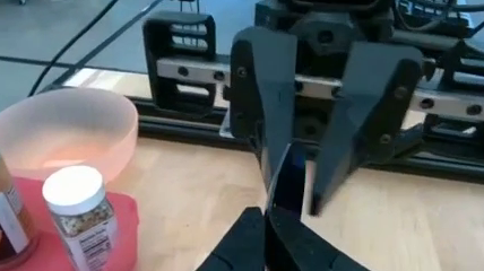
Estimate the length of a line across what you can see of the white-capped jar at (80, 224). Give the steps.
Actual size: about 4.4 cm
Edges: (59, 234), (113, 211)
Size in the image = sqrt((113 - 59)^2 + (234 - 211)^2) = 59 px
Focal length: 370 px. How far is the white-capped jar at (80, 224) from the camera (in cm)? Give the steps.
Depth = focal length * actual size / size in the image = 370 * 4.4 / 59 = 27.6 cm
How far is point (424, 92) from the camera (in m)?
0.171
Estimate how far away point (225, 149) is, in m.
0.495
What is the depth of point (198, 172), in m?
0.458
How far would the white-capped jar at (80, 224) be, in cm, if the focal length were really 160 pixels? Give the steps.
Depth = focal length * actual size / size in the image = 160 * 4.4 / 59 = 11.9 cm
